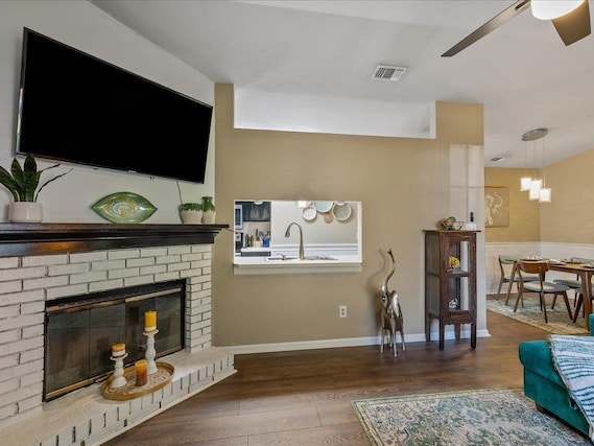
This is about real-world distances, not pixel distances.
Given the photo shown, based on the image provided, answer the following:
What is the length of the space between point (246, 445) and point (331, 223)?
355 centimetres

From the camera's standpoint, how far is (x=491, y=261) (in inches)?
224

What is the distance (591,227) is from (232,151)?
6011 millimetres

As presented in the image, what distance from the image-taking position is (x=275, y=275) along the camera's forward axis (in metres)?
3.18

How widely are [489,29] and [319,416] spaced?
2571 mm

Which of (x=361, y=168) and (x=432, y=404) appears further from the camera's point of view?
(x=361, y=168)

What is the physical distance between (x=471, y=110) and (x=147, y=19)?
3362mm

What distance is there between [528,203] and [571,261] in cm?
174

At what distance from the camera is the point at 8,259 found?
178 centimetres

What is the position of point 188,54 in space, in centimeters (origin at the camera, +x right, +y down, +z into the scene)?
(-93, -145, 267)

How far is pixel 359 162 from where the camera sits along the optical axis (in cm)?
331

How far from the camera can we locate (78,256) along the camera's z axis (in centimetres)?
207

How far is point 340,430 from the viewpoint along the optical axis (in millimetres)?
1899

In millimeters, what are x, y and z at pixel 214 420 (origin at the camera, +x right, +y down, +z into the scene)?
(-542, 1305, 2045)

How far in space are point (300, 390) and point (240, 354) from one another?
90 cm

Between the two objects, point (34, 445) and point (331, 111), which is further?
point (331, 111)

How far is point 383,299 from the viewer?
311cm

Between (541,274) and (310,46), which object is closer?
(310,46)

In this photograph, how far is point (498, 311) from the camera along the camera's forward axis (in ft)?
14.5

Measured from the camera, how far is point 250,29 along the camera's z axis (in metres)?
2.38

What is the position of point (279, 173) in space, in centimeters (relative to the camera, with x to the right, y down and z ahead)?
(-18, -51, 318)

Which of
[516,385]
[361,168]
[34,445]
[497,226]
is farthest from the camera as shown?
[497,226]

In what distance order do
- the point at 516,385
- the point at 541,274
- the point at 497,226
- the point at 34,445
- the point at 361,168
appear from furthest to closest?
the point at 497,226
the point at 541,274
the point at 361,168
the point at 516,385
the point at 34,445
